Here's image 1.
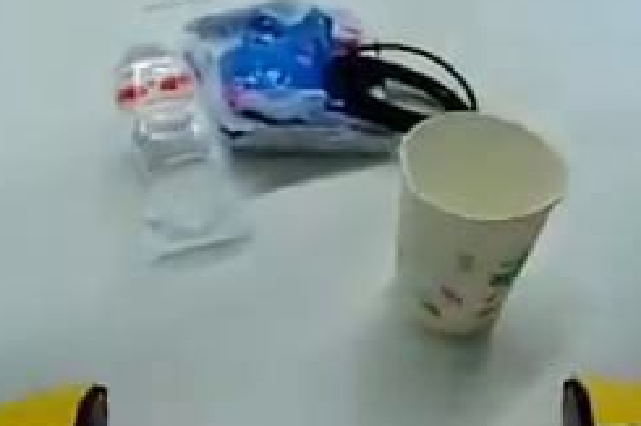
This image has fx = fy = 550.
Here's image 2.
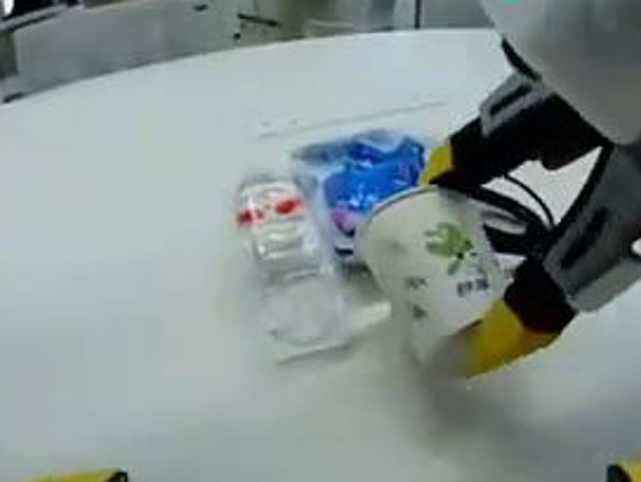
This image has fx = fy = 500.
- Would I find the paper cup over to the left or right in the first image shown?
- right
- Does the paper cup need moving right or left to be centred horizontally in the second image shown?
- left
